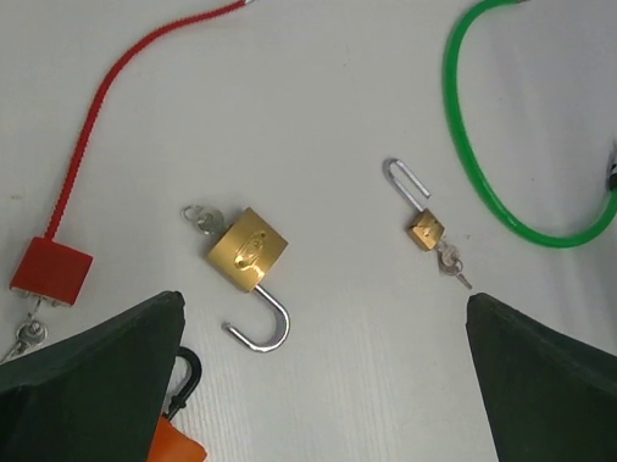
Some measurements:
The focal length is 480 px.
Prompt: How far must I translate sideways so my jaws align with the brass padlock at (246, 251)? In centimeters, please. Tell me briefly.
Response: About 5.6 centimeters left, I think.

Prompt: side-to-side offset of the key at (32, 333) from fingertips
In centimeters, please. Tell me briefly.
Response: 16.9 centimeters left or so.

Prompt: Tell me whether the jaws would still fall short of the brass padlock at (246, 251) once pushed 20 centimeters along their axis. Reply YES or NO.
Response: NO

